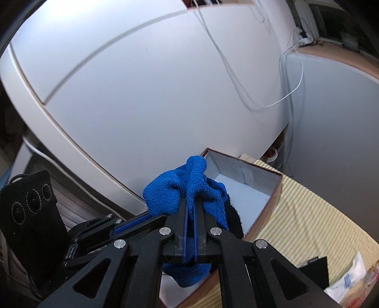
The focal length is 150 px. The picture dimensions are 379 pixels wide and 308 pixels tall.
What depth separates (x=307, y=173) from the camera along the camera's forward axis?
601 millimetres

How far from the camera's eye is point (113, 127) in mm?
204

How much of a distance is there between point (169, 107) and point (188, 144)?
88mm

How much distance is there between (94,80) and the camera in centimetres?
15.4

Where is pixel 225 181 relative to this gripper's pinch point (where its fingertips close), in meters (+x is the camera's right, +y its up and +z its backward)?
(0.089, -0.007, -0.241)

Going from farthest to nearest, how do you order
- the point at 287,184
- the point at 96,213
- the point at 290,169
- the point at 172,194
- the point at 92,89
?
1. the point at 290,169
2. the point at 96,213
3. the point at 287,184
4. the point at 92,89
5. the point at 172,194

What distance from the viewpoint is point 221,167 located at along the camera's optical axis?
0.36 m

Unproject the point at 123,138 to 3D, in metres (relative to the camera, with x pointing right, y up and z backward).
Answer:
(-0.111, 0.043, -0.222)

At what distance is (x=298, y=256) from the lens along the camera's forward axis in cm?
17.6

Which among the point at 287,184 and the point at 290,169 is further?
the point at 290,169

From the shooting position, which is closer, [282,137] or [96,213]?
[96,213]

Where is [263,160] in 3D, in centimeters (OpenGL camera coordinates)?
(33.5, 1.9, -61.8)

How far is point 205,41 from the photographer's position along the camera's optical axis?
209 mm

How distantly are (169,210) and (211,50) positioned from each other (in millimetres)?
294

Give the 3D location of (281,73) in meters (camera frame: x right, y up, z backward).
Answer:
(0.321, 0.322, -0.366)

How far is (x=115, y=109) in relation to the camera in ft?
0.64

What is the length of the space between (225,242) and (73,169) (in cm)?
23.8

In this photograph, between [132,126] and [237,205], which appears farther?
[237,205]

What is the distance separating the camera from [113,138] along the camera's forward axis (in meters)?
0.21

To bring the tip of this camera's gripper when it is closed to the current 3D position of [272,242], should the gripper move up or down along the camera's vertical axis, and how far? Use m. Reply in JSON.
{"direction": "down", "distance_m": 0.116}

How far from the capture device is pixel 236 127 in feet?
1.18

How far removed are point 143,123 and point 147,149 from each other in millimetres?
48

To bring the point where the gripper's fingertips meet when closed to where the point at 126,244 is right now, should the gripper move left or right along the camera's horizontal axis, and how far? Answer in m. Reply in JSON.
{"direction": "left", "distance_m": 0.033}

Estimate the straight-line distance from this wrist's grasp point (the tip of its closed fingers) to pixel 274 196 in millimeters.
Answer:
152

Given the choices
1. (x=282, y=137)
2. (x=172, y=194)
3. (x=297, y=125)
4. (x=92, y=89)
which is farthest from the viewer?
(x=282, y=137)

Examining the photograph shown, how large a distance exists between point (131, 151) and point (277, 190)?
0.26 m

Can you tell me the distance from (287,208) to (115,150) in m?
0.35
